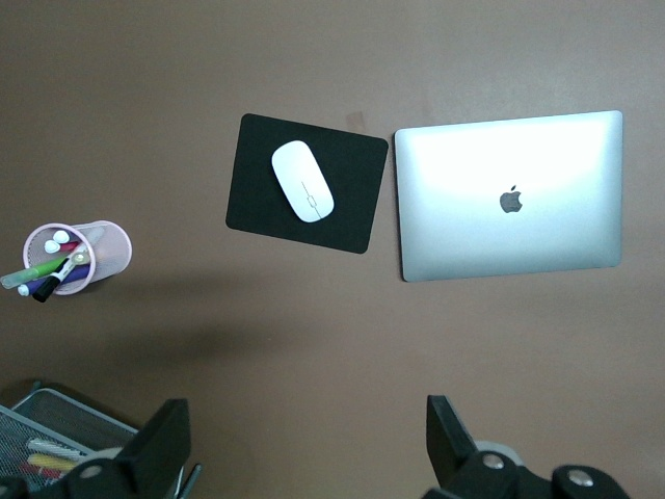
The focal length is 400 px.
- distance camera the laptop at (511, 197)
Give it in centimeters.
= 54.7
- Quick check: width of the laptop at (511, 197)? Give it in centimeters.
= 20.7
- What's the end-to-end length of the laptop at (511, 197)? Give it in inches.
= 11.8
